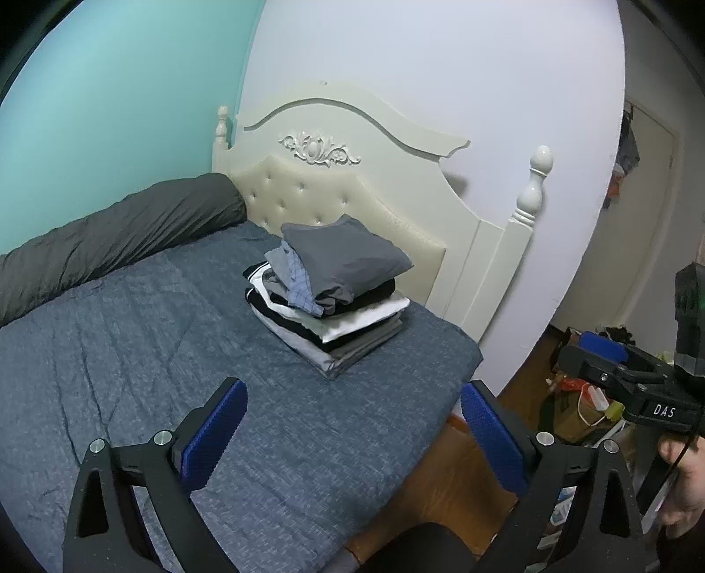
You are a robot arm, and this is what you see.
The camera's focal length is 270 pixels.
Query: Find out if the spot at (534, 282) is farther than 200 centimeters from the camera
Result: Nope.
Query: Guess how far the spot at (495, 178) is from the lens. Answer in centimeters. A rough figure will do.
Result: 63 centimeters.
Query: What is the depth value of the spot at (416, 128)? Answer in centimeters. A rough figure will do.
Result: 60 centimeters.
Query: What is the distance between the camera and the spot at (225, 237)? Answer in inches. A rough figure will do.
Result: 40 inches.
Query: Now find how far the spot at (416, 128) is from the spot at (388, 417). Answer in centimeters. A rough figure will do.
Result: 70 centimeters.
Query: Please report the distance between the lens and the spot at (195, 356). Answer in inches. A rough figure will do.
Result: 22 inches.
